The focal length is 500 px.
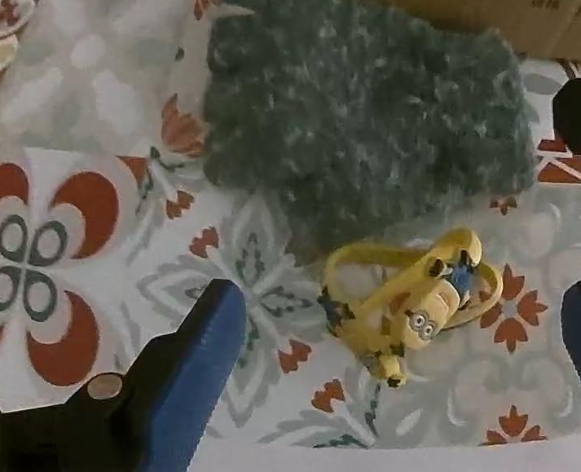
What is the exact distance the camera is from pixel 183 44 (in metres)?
0.207

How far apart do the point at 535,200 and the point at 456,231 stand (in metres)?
0.046

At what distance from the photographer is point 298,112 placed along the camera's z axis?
15.9cm

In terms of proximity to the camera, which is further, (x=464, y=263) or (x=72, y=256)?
(x=72, y=256)

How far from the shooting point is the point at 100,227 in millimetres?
184

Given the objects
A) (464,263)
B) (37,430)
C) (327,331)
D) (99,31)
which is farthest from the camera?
(99,31)

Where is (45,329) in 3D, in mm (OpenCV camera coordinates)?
(-94, 38, 173)

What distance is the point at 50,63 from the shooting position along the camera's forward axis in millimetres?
209

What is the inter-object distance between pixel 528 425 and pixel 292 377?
3.26 inches

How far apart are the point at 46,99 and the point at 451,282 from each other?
18.5 cm

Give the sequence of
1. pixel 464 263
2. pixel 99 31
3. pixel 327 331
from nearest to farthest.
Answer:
1. pixel 464 263
2. pixel 327 331
3. pixel 99 31

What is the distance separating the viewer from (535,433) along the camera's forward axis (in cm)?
15.2

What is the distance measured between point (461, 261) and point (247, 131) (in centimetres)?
8.1

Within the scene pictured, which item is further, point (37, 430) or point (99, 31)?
point (99, 31)

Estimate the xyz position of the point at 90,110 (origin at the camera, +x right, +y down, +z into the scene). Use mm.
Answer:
(-88, -49, 199)

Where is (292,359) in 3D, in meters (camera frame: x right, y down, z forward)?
(-0.001, 0.041, 0.166)

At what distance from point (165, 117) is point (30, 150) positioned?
6.4cm

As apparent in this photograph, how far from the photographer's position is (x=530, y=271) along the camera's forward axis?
0.554ft

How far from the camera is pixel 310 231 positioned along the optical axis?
0.164 meters

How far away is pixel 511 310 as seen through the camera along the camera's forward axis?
166mm

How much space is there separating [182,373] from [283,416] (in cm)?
8.0

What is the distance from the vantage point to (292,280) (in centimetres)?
17.4

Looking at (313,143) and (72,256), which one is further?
(72,256)
